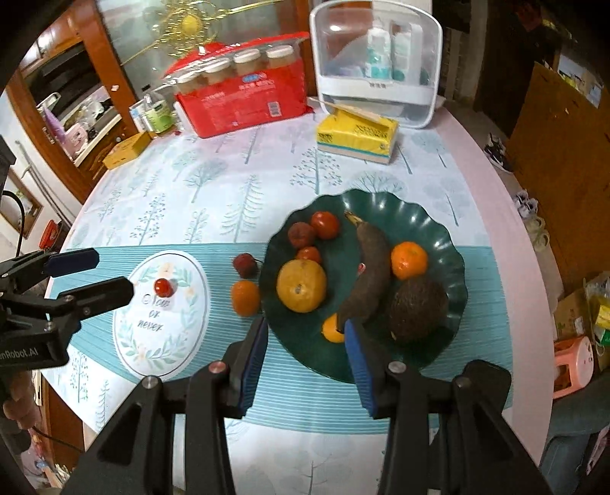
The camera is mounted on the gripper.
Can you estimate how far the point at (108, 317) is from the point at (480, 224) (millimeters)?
~626 mm
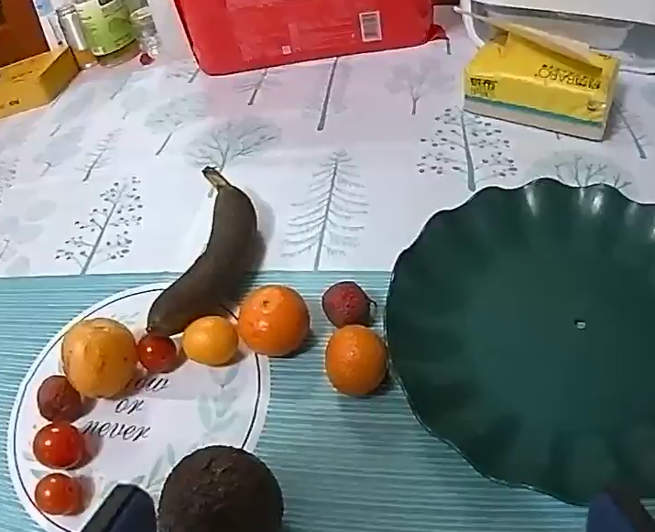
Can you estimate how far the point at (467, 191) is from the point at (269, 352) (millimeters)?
~206 mm
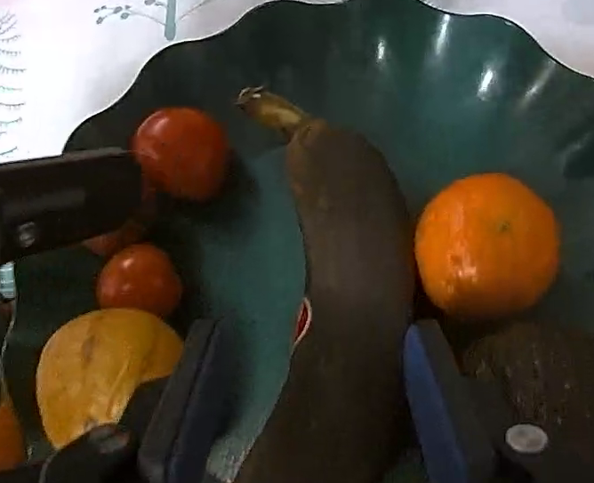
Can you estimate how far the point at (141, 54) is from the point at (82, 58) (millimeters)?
~35 mm
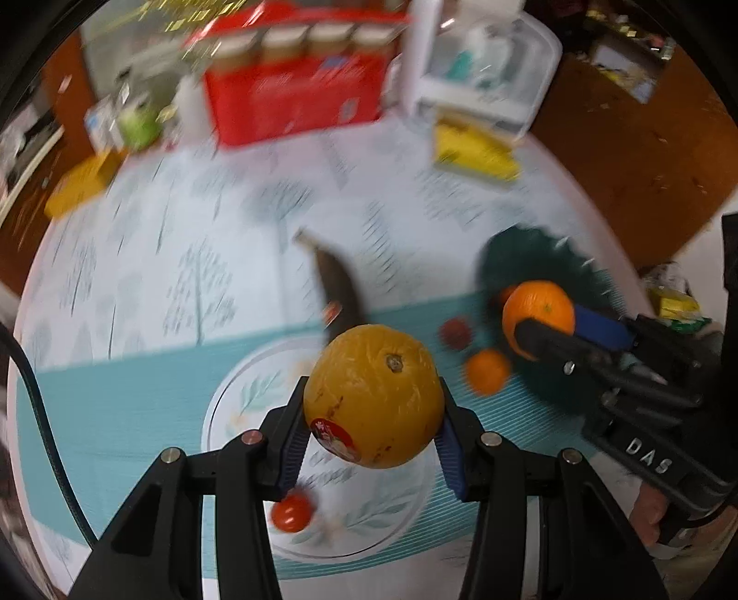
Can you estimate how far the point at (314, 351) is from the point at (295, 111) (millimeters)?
~358 mm
